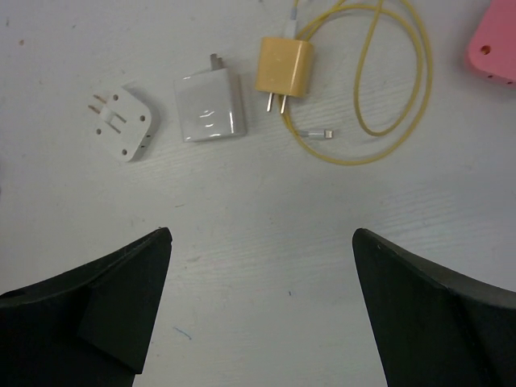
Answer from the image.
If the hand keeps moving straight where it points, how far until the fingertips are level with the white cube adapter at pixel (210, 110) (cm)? Around 15.1 cm
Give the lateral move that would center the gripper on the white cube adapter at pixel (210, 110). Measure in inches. 1.8 in left
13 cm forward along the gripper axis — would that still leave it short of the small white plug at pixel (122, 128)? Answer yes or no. Yes
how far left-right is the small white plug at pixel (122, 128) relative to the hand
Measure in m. 0.139 m left
